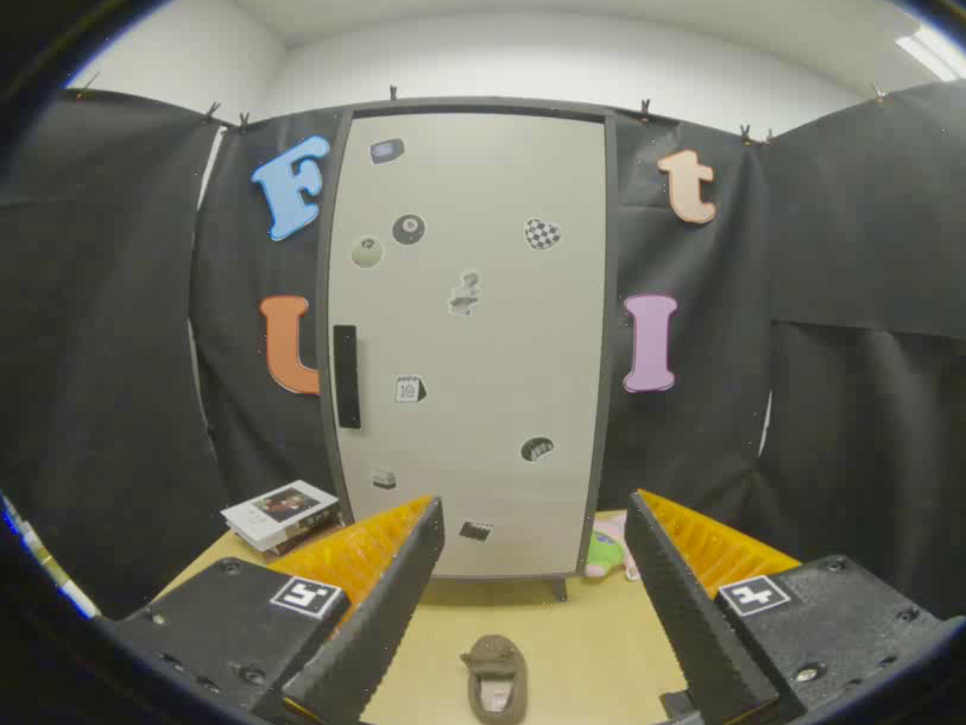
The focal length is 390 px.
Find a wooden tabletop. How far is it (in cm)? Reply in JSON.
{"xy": [586, 642], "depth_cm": 48.2}
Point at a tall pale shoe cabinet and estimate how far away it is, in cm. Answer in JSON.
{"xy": [471, 333], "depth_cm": 46.9}
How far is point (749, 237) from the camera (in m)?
1.067
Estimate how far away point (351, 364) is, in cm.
44.3
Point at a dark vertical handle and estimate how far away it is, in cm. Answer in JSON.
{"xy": [345, 374], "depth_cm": 44.5}
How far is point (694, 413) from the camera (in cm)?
115.0
